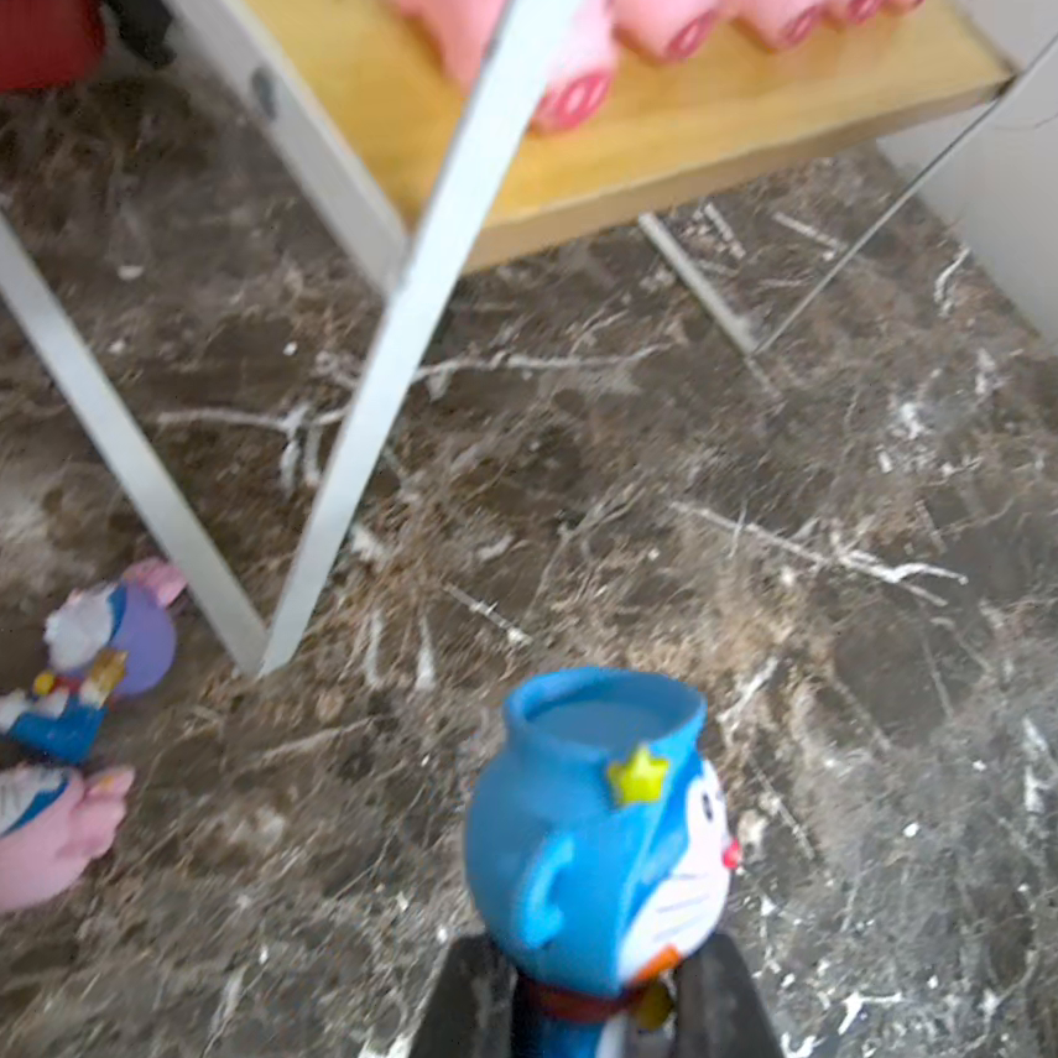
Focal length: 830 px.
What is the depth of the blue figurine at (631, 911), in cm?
8.4
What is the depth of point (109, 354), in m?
0.271
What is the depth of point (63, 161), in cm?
29.7
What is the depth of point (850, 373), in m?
0.464
